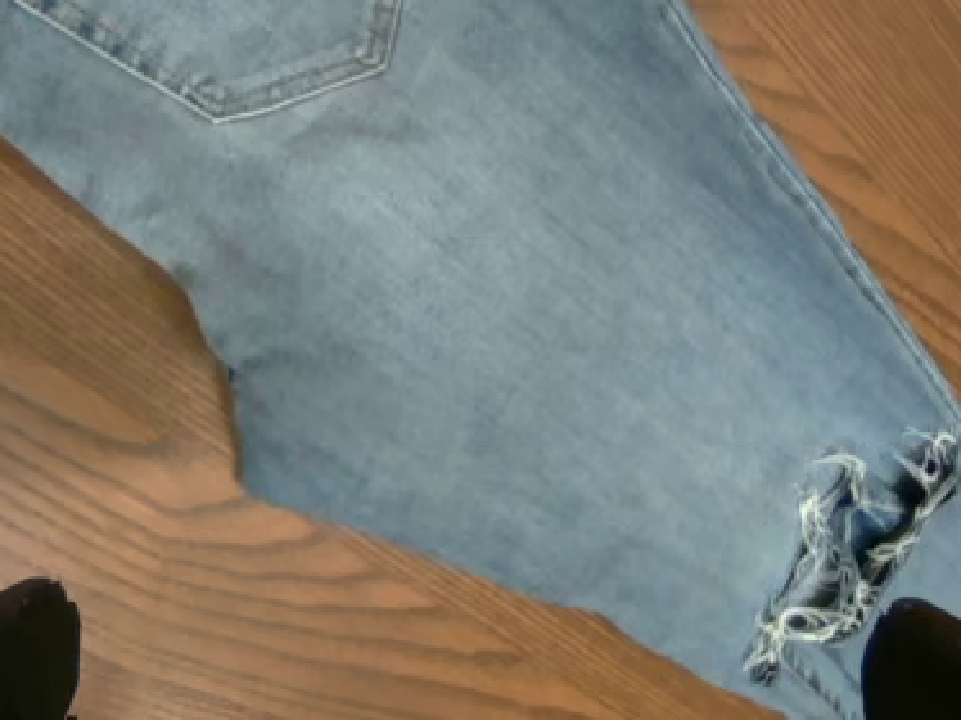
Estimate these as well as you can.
[INFO] lateral gap from the gripper to the denim at (358, 73): Left: 4.5 cm.
[INFO] Image vertical correction to aim the gripper at the denim at (358, 73): Up.
[INFO] forward reach from the gripper tips to the denim at (358, 73): 25.0 cm.
